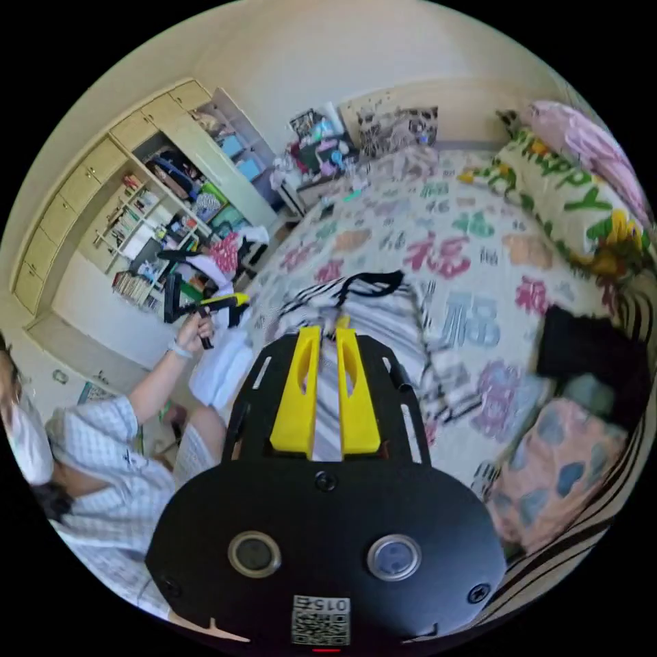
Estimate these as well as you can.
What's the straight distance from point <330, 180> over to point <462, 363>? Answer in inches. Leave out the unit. 60.5
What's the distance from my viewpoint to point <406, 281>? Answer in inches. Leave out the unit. 17.5
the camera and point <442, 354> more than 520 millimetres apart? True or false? false
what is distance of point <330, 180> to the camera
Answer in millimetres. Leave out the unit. 1203
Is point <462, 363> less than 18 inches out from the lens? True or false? true
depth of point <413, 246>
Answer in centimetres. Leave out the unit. 49.3
